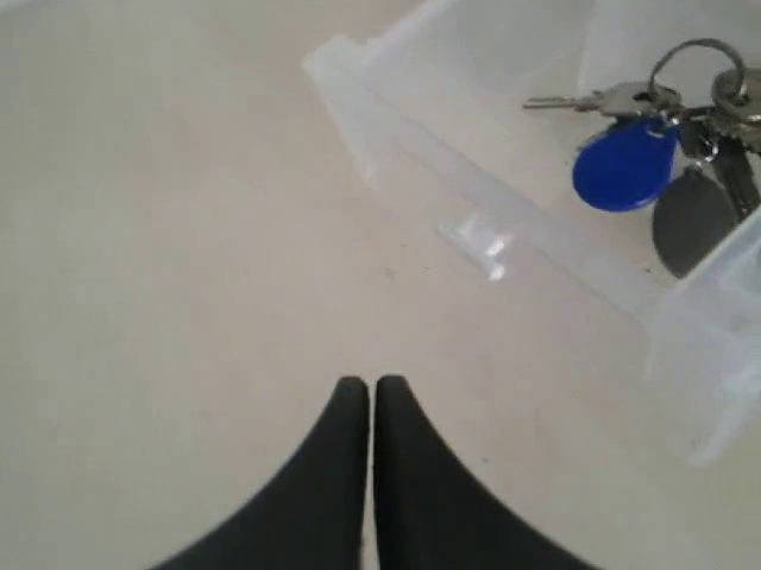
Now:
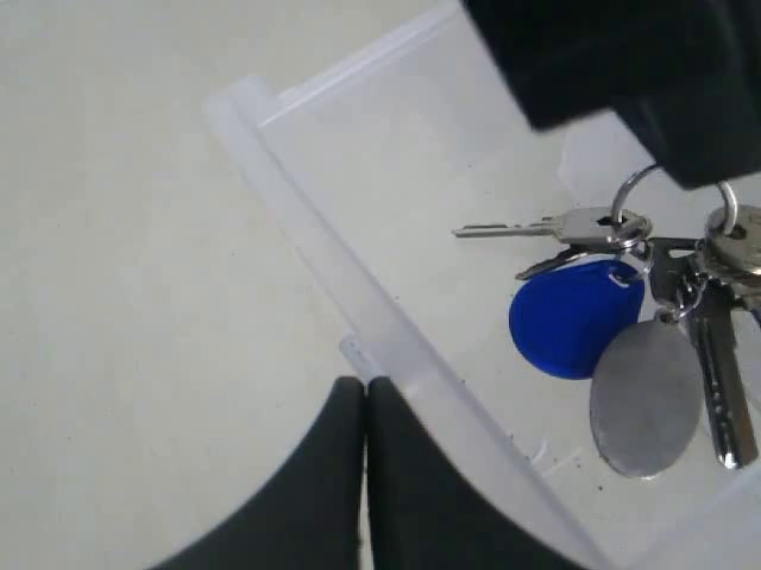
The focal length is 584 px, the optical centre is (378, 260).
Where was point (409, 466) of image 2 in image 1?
on the gripper
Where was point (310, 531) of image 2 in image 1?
on the gripper
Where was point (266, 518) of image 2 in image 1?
on the gripper
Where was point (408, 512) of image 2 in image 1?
on the gripper
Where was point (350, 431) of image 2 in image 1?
on the gripper
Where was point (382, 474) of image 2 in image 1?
on the gripper
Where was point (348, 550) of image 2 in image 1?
on the gripper
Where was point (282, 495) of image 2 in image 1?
on the gripper
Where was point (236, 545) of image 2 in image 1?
on the gripper
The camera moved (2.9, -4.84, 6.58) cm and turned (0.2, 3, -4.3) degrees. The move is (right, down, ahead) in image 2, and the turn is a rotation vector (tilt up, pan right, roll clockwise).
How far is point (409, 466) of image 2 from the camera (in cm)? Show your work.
Match in image 1: it moves with the camera, so can't triangulate
Depth: about 8.2 cm
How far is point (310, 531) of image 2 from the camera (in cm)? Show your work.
Match in image 1: it moves with the camera, so can't triangulate
Depth: about 6.6 cm
